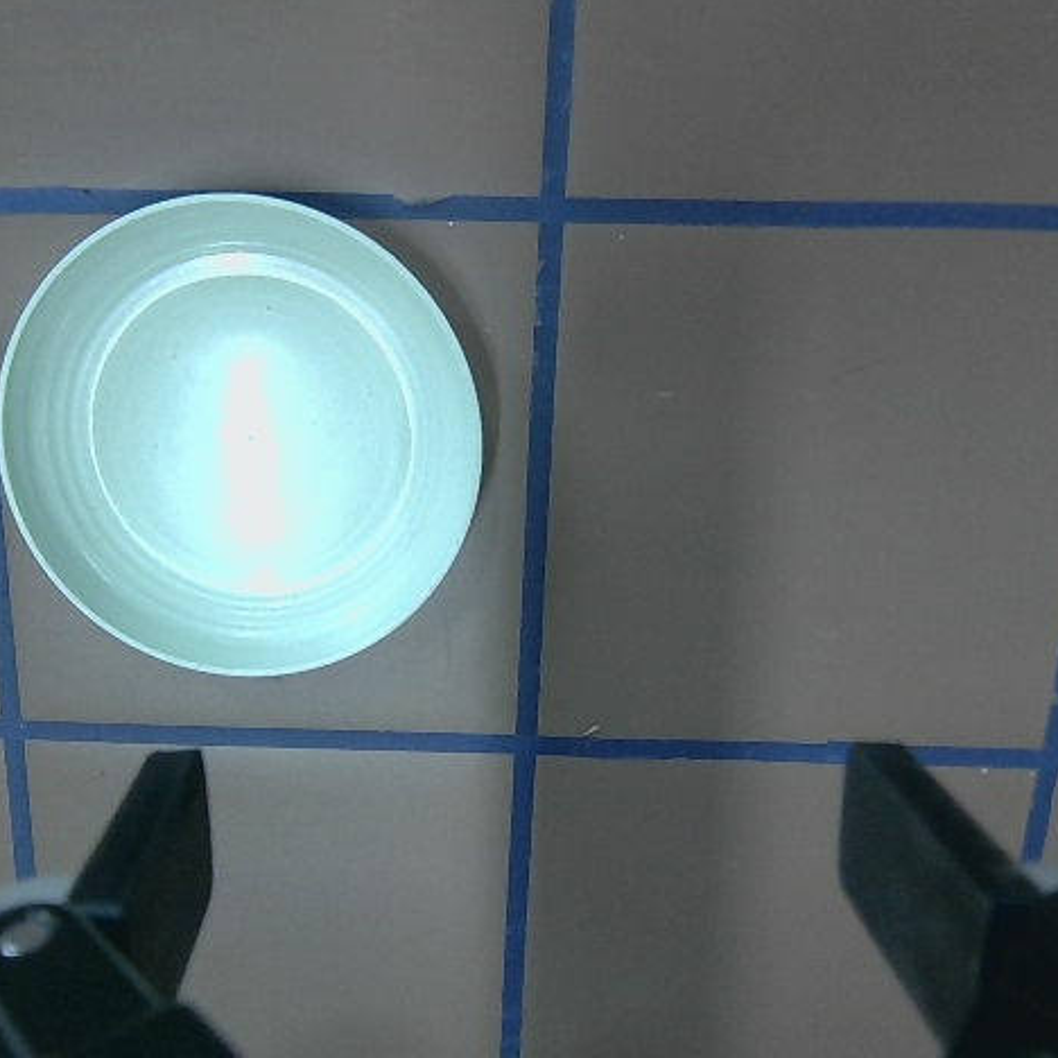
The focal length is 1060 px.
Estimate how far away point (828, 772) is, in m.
0.49
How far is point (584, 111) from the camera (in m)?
0.41
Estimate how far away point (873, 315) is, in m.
0.43
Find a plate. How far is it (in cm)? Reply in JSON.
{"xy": [240, 441], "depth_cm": 44.6}
